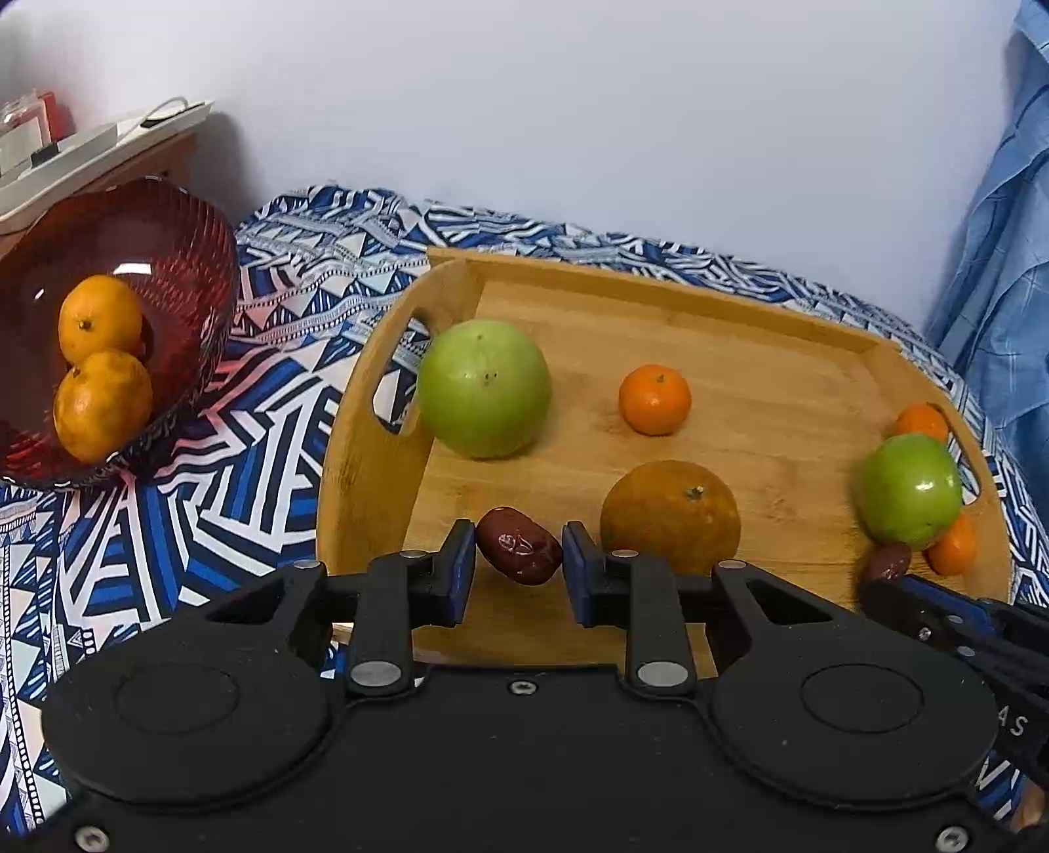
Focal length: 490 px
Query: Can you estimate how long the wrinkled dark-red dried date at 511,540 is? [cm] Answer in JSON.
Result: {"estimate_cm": 3.2}
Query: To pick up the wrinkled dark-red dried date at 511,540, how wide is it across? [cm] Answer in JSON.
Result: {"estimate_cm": 2.2}
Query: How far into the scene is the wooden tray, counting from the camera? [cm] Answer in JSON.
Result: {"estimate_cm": 27.2}
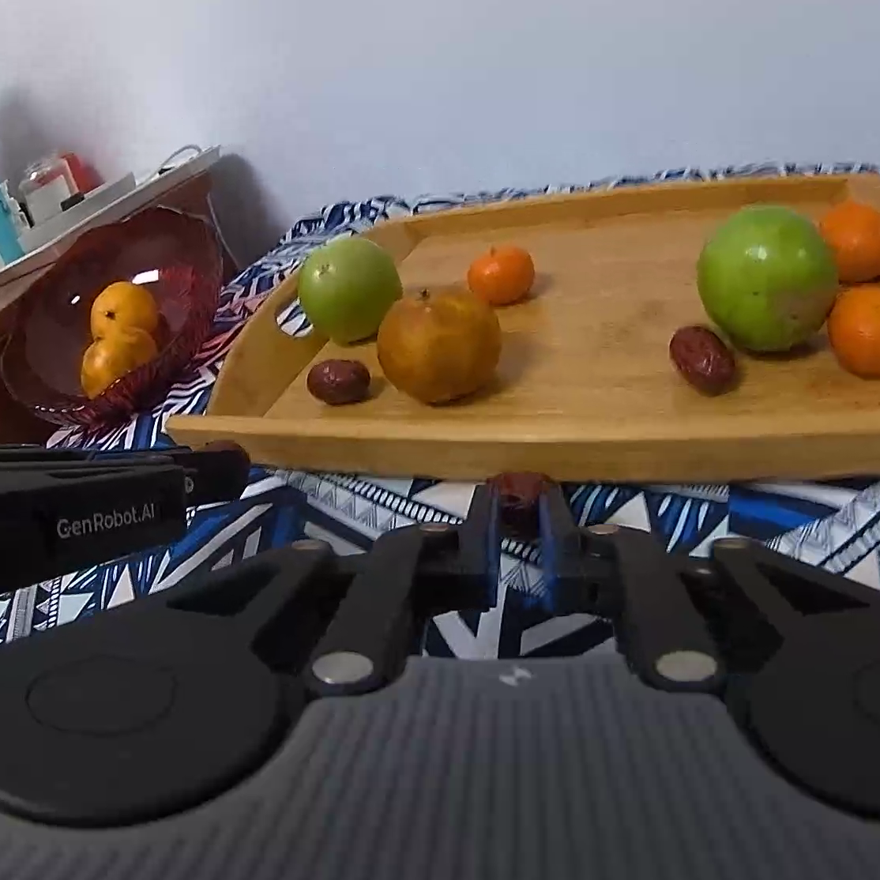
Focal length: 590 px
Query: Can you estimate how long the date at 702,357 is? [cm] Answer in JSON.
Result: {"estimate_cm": 3.0}
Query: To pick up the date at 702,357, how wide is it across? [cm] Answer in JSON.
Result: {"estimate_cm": 2.0}
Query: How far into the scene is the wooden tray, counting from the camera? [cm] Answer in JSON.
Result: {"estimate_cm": 23.4}
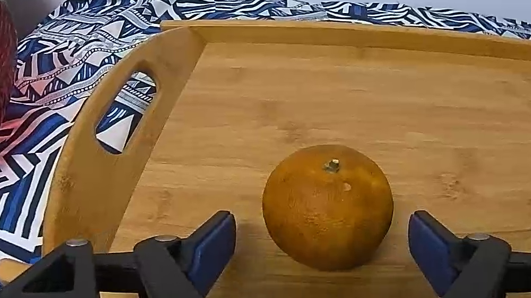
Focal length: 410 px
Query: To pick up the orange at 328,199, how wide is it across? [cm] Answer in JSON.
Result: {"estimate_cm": 5.0}
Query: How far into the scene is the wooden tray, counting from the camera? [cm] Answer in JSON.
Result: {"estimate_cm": 24.8}
